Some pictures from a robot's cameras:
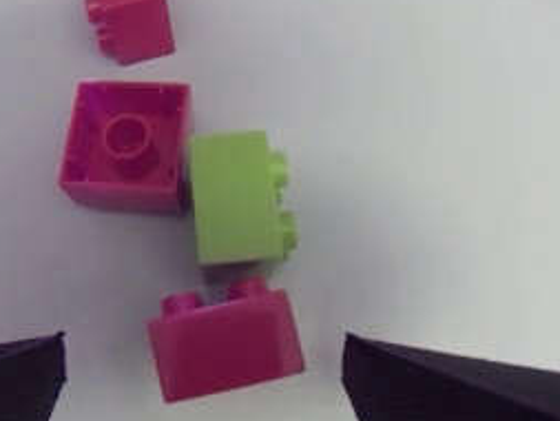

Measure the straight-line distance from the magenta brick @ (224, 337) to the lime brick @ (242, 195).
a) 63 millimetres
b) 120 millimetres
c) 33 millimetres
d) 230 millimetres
c)
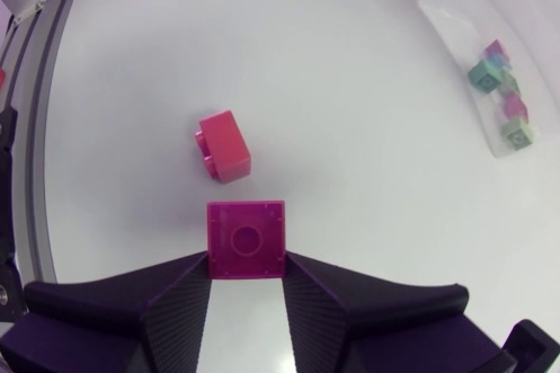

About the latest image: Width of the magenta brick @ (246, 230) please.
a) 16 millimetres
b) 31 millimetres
b)
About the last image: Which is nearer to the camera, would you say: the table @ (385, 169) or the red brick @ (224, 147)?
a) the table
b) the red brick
b)
